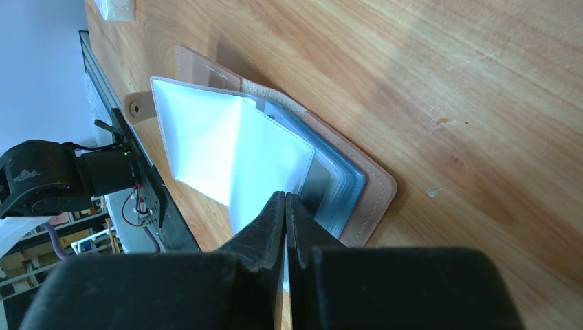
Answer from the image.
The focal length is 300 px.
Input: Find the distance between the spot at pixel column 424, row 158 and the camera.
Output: 10.7 cm
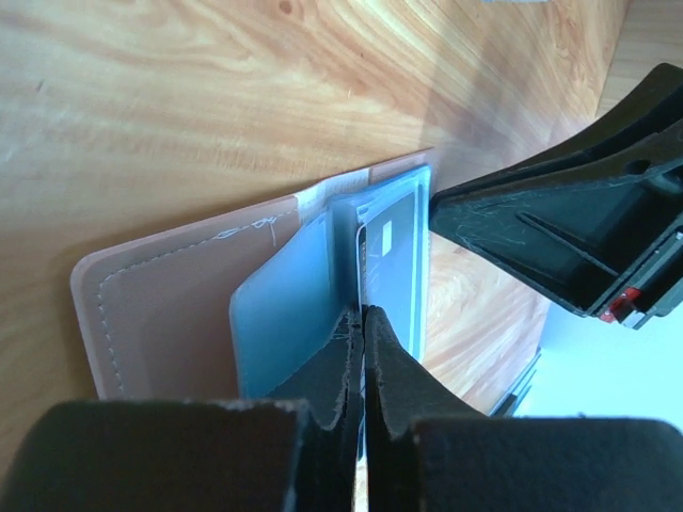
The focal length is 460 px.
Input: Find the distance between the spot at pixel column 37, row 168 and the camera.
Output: 7.8 cm
